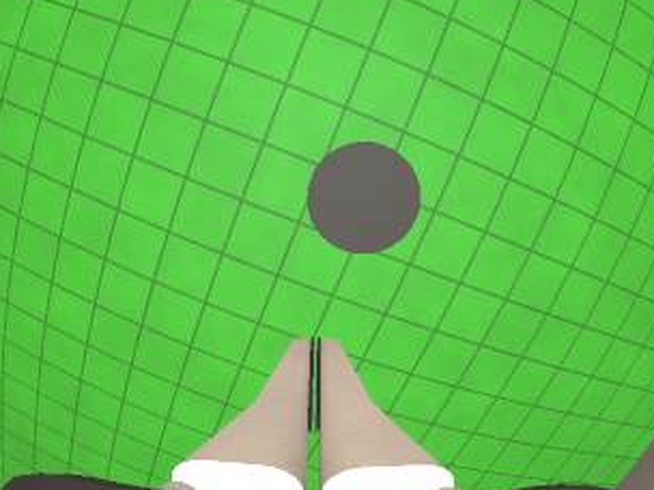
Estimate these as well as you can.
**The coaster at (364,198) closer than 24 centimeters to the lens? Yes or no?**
no

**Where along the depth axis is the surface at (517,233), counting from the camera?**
38.0 centimeters

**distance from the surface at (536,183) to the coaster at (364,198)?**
14.9 centimeters

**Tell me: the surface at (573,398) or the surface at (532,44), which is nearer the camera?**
the surface at (532,44)

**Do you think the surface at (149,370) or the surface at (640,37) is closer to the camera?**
the surface at (640,37)

